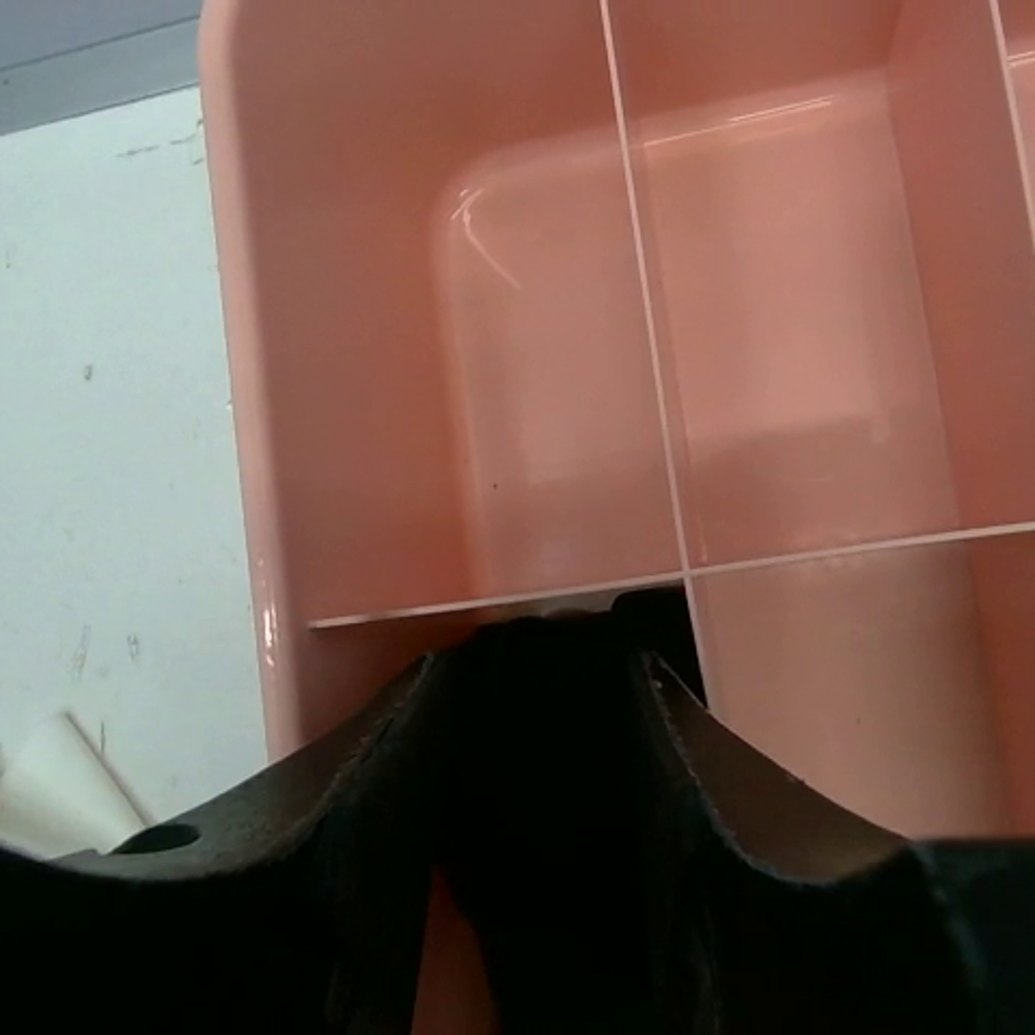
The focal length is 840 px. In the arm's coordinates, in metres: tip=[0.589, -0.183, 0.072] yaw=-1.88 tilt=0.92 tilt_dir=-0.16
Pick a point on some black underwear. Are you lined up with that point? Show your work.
Black underwear: pixel (544, 744)
Where the gripper would land if it went straight down: (578, 649)
Gap right in the image ≈ -0.005 m
Gap up in the image ≈ -0.020 m
Image right, in the arm's axes = (cos(yaw), sin(yaw)) = (cos(-1.88), sin(-1.88)) = (-0.304, -0.953)
Image up, in the arm's axes = (-sin(yaw), cos(yaw)) = (0.953, -0.304)
Move = gap right × image right + gap up × image up = -0.005 × (-0.304, -0.953) + (-0.020) × (0.953, -0.304) = (-0.018, 0.011) m
New position = tip + move = (0.589, -0.183) + (-0.018, 0.011) = (0.571, -0.172) m
Distance to move = √((-0.018)² + 0.011²) = 0.021 m
Lined up (within 0.02 m)? 0.021 ≥ 0.02, so no
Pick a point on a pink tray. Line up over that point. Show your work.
Pink tray: pixel (318, 432)
Where the gripper would land if it went straight down: (578, 649)
Gap right in the image ≈ -0.037 m
Gap up in the image ≈ 0.040 m
Image right, in the arm's axes = (cos(yaw), sin(yaw)) = (cos(-1.88), sin(-1.88)) = (-0.304, -0.953)
Image up, in the arm's axes = (-sin(yaw), cos(yaw)) = (0.953, -0.304)
Move = gap right × image right + gap up × image up = -0.037 × (-0.304, -0.953) + 0.040 × (0.953, -0.304) = (0.049, 0.023) m
New position = tip + move = (0.589, -0.183) + (0.049, 0.023) = (0.638, -0.160) m
Distance to move = √(0.049² + 0.023²) = 0.054 m
Lined up to begin with (within 0.02 m)? 0.054 ≥ 0.02, so no
